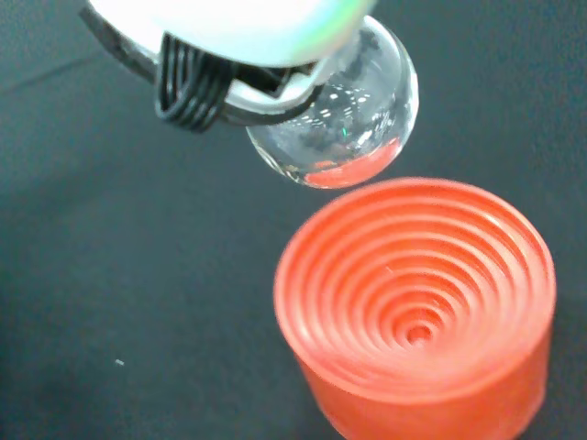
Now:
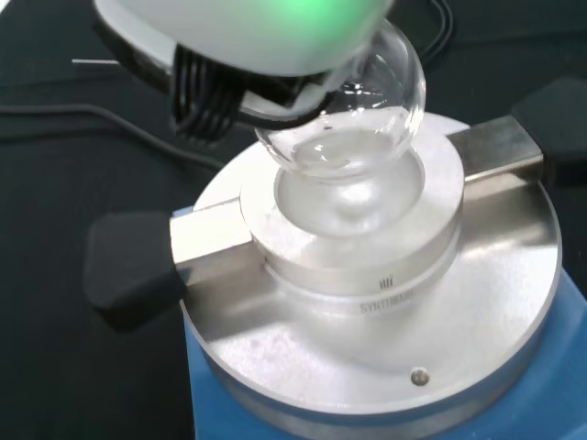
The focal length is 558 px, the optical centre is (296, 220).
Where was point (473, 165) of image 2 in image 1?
out of view
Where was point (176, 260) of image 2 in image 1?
out of view
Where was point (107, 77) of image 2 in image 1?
out of view
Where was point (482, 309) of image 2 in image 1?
out of view
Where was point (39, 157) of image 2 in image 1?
out of view
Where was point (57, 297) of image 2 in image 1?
out of view
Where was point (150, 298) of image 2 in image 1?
out of view
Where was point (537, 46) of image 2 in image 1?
[49, 76]
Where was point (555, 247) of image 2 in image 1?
out of view
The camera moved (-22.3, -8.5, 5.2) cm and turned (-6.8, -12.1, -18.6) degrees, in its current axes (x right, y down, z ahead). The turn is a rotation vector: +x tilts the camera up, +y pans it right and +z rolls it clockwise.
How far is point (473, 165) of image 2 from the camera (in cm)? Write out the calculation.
In image 1: out of view, so can't triangulate
Depth by eye: about 19.4 cm
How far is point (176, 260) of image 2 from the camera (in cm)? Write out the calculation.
In image 1: out of view, so can't triangulate
Depth by eye: about 19.3 cm
